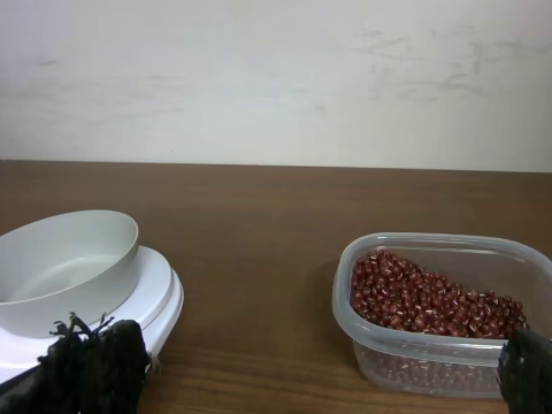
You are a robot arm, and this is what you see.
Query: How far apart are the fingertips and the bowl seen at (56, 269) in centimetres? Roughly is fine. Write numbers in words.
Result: Thirty-four centimetres
